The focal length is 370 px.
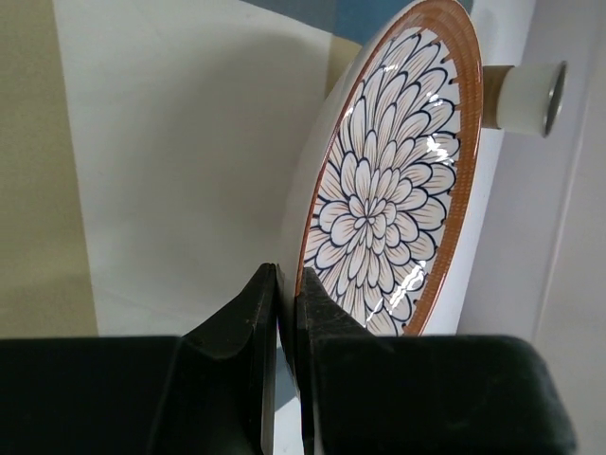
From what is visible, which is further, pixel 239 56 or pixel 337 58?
pixel 337 58

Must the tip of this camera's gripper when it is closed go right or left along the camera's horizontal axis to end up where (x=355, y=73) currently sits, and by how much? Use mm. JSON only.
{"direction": "right", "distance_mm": 21}

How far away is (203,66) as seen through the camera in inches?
6.27

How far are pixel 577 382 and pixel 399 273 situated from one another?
0.65 metres

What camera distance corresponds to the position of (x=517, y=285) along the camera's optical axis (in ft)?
2.29

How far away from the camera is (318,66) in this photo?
208 millimetres

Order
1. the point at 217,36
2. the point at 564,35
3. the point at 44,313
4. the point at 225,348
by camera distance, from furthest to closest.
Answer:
the point at 564,35
the point at 217,36
the point at 44,313
the point at 225,348

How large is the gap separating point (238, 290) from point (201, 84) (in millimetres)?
109

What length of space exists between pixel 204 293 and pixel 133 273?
43 millimetres

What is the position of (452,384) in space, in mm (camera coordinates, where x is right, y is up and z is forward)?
(12, -13, 31)

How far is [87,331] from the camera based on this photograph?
0.15m

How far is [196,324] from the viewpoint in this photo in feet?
0.64

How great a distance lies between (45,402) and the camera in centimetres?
3.1

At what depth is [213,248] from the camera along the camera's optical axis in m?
0.19

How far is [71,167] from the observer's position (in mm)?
131

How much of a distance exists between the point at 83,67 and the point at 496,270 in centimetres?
74.7

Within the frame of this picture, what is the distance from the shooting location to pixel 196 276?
187 millimetres

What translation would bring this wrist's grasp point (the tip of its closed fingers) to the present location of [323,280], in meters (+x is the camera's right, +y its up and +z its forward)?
(0.015, -0.007, 0.036)

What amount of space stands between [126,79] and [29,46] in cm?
3.0

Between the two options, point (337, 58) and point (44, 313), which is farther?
point (337, 58)

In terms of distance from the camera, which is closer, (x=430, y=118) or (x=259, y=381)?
(x=259, y=381)

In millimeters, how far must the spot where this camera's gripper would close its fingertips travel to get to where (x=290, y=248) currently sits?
35

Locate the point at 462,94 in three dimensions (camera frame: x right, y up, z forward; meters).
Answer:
(0.092, 0.081, 0.216)

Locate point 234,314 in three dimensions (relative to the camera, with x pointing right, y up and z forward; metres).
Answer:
(-0.018, -0.020, 0.093)

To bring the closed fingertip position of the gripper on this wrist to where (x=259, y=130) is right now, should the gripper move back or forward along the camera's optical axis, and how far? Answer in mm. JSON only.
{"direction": "forward", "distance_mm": 40}

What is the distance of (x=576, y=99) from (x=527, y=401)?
737mm

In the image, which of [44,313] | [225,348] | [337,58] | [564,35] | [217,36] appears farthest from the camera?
[564,35]
